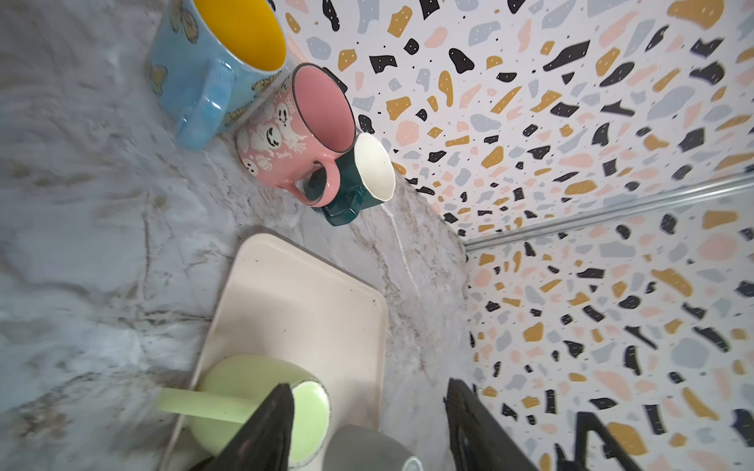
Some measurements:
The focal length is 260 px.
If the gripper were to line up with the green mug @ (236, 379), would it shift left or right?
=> Left
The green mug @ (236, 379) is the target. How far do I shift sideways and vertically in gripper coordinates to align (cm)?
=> Left 10.9 cm, then down 10.0 cm
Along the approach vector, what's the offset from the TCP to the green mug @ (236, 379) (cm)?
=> 8.9 cm
